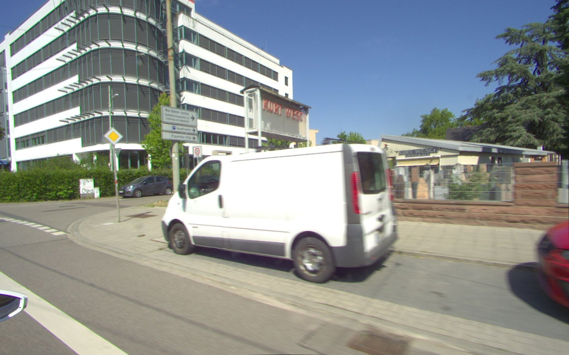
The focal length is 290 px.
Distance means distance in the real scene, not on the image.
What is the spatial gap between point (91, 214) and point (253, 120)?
7520 millimetres

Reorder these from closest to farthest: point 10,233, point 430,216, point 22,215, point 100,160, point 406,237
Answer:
1. point 406,237
2. point 430,216
3. point 10,233
4. point 22,215
5. point 100,160

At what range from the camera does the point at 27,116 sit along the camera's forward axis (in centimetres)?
3816

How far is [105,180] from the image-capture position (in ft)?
71.6

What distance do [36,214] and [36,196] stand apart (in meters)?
9.12

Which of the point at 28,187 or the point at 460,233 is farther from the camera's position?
the point at 28,187

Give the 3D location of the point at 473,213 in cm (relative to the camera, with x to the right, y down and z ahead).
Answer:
(436, 69, 673)

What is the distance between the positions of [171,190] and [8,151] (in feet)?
169

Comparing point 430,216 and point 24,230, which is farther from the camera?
point 24,230

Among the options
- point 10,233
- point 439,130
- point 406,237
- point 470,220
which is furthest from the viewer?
point 439,130

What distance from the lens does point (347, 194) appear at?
4.85 m

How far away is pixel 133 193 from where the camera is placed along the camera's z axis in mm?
20443

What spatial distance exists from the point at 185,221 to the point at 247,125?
6.37 m

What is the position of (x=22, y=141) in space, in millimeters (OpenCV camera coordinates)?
(-36067, -5453, 39921)

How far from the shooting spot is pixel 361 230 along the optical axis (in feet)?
17.4

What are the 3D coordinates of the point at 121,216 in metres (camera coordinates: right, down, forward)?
(-6.22, 1.23, 11.05)

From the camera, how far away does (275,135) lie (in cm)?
1360

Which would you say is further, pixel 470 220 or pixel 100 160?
pixel 100 160

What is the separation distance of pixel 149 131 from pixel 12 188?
35.2 ft

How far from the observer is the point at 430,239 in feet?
19.6

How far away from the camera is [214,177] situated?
526 centimetres

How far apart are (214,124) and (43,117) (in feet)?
66.4

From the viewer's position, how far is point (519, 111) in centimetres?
4257
